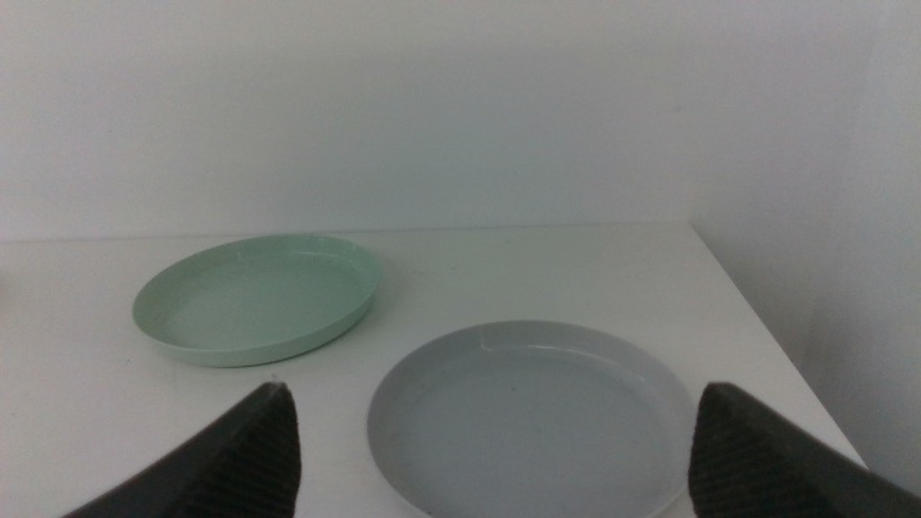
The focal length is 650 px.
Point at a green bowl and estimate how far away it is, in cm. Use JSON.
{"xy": [259, 300], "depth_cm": 53.7}
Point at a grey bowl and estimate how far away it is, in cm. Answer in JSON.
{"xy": [531, 417], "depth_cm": 39.0}
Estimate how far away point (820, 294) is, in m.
0.672
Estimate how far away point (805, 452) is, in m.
0.090
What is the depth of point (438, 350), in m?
0.441
